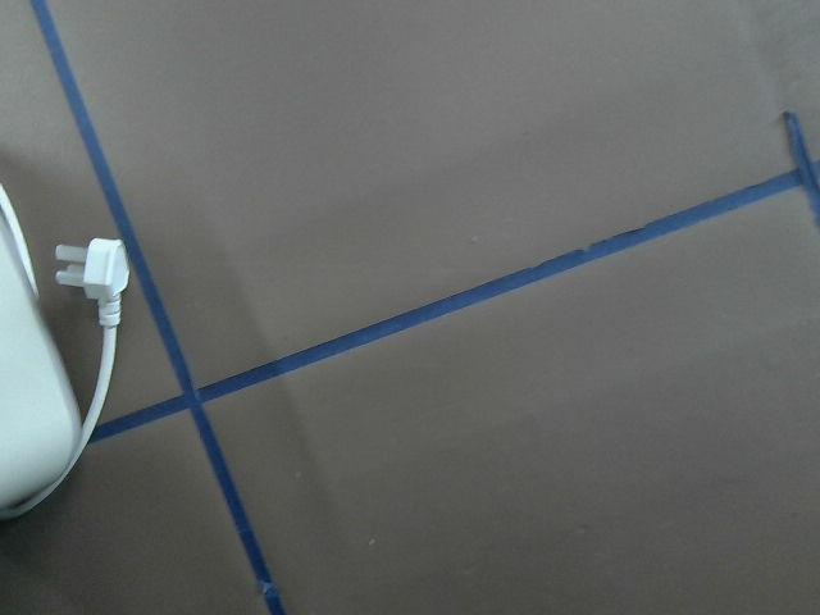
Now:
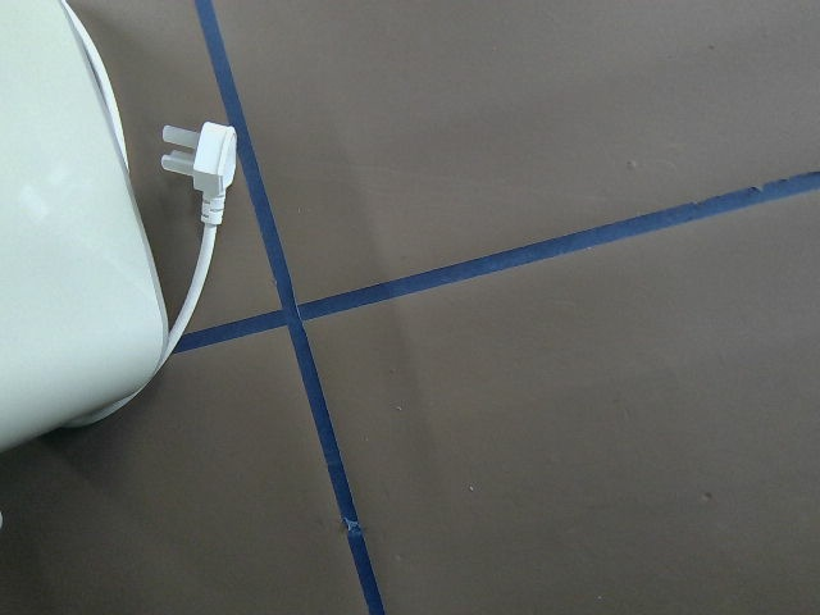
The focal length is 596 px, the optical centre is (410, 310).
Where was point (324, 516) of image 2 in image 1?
[240, 581]
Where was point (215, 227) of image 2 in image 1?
[115, 327]
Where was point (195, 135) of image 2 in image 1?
[83, 251]
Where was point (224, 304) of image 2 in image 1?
[131, 395]
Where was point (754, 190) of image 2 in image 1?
[580, 251]
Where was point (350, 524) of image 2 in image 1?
[266, 586]
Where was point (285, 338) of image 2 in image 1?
[188, 420]
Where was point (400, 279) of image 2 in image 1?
[285, 358]
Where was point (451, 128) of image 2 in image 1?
[314, 222]
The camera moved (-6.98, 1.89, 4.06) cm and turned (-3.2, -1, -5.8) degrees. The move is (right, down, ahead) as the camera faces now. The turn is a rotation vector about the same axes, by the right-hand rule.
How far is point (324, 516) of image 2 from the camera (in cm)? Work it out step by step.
Match in image 1: (240, 581)
Lens distortion: small
Corrected for the turn = (240, 581) rotated by (3.2, 1, 5.8) degrees = (231, 523)
Shift in x = 231 - 324 = -93 px
Pixels from centre = 231 - 410 = -179 px
Depth = (focal length * move right - pixels from centre * move ahead) / shift = (596 * (-6.98) - (-179) * 4.06) / (-93) = (-4160.08 - (-726.74)) / (-93) = -3433.34 / (-93) = 36.9 cm
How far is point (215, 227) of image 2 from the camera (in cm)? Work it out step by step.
Match in image 1: (115, 327)
Lens distortion: small
Corrected for the turn = (115, 327) rotated by (3.2, 1, 5.8) degrees = (129, 265)
Shift in x = 129 - 215 = -86 px
Pixels from centre = 129 - 410 = -281 px
Depth = (focal length * move right - pixels from centre * move ahead) / shift = (596 * (-6.98) - (-281) * 4.06) / (-86) = (-4160.08 - (-1140.86)) / (-86) = -3019.22 / (-86) = 35.1 cm
